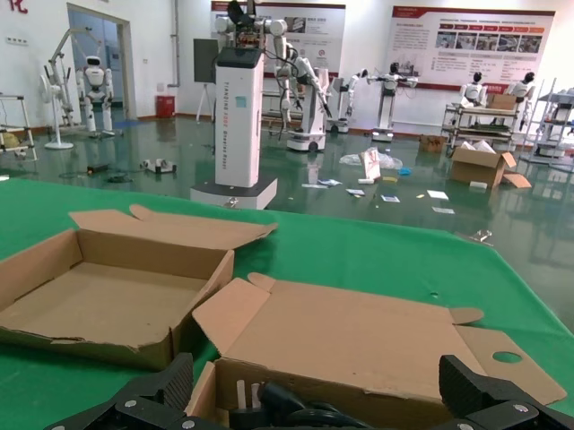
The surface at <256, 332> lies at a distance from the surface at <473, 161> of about 15.2 ft.
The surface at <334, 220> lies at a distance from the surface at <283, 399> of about 1.7 ft.
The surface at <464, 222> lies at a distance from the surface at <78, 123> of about 18.9 ft.
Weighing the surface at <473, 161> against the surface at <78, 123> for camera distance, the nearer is the surface at <473, 161>.
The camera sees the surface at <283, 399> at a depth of 0.9 ft.
